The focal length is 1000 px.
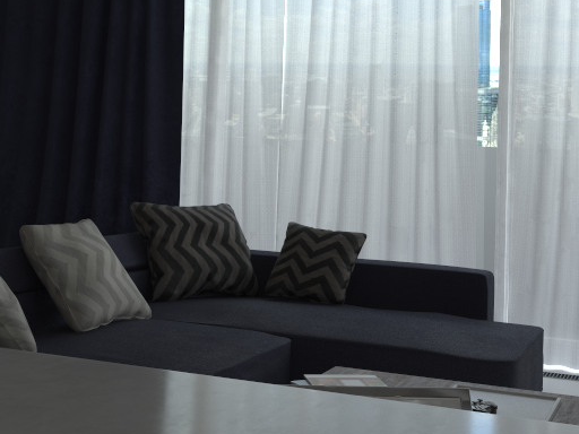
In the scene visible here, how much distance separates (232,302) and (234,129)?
1.48m

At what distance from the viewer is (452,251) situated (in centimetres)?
530

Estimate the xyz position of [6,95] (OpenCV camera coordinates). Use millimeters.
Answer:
(-1762, -751, 6171)

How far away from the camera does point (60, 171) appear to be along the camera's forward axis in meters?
6.10

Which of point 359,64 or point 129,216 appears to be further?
point 129,216

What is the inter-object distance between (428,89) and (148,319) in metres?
2.06

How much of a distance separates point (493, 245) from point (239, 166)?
1.49m

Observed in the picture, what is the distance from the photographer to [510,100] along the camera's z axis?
520 centimetres

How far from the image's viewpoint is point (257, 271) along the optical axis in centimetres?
499

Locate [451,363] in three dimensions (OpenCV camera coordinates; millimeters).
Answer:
(595, 528, 3790)

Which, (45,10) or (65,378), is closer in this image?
(65,378)

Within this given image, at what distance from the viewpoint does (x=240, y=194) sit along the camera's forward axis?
575cm

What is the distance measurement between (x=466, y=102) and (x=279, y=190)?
3.79ft

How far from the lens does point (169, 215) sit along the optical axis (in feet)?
15.5

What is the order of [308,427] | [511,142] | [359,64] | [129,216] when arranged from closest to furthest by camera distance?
1. [308,427]
2. [511,142]
3. [359,64]
4. [129,216]

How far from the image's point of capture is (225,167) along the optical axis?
576 centimetres

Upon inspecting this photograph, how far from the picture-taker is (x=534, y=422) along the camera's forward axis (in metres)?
1.00

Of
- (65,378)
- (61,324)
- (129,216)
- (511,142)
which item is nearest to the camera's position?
(65,378)

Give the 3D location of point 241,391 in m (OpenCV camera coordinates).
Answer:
(-0.05, 0.18, 1.07)

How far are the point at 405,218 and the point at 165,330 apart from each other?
76.0 inches

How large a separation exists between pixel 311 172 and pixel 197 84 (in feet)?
2.90

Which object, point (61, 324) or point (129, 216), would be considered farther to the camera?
point (129, 216)

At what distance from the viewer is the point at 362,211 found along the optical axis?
17.9ft
